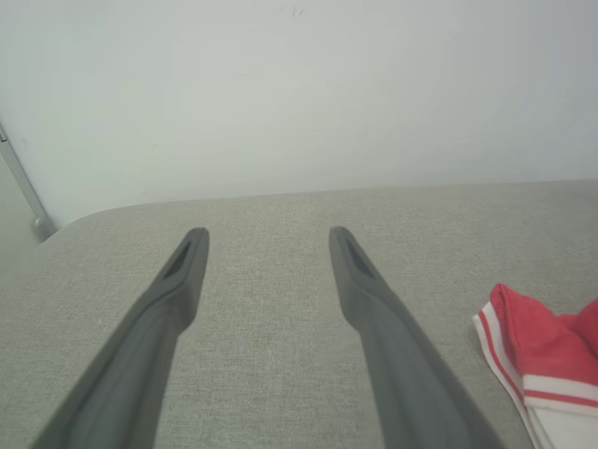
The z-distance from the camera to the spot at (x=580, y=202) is thirty-nine centimetres.
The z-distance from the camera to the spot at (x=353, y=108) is fifty-nine centimetres.
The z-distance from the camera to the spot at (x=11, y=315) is twenty-eight centimetres.
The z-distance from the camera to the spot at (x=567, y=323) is twenty-two centimetres.
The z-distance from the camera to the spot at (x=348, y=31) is fifty-two centimetres.
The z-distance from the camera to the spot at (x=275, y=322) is twenty-five centimetres.
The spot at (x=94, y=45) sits fifty-four centimetres from the camera.
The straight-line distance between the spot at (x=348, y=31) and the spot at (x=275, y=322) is fifty-one centimetres.
